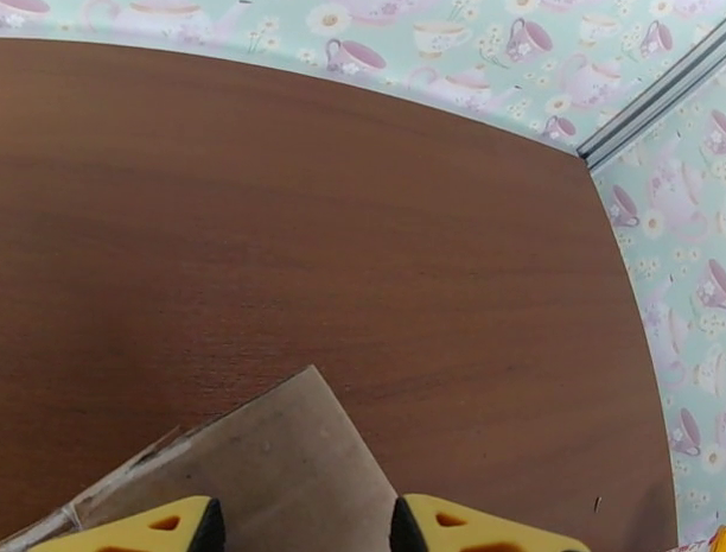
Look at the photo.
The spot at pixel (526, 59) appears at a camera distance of 489 mm.
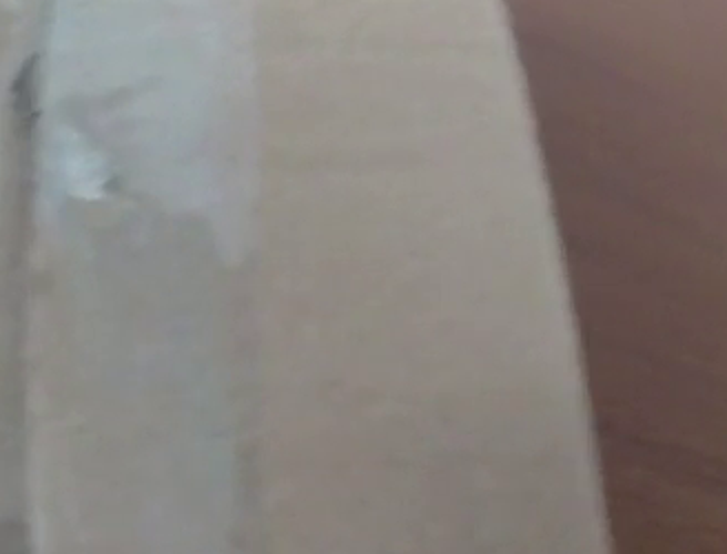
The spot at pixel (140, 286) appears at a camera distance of 106 mm.
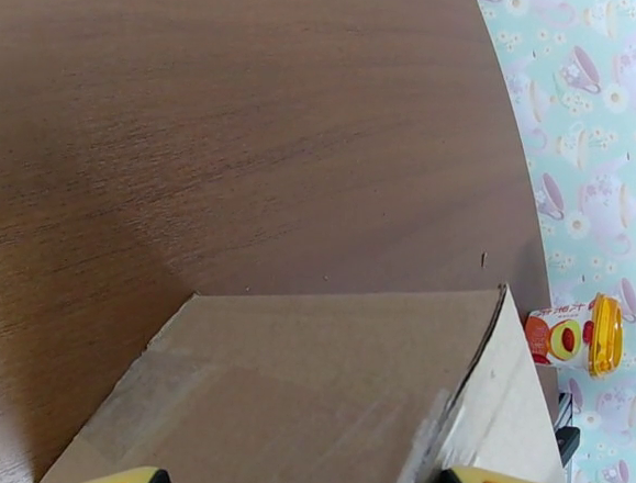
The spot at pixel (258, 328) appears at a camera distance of 169 mm.
